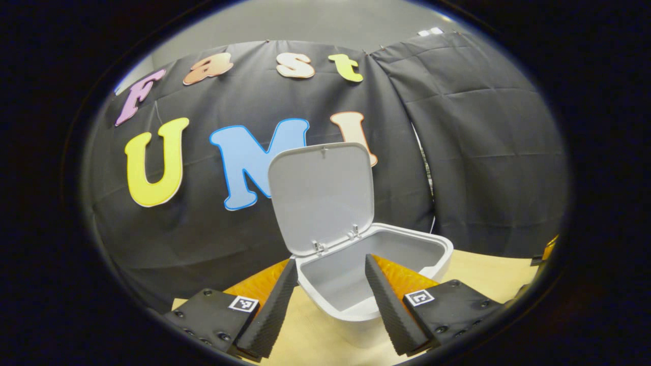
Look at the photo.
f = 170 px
what is the distance from camera to the surface at column 347, row 112 minus the distance to the lid located at column 321, row 195
[inches]

Roughly 22.2 inches

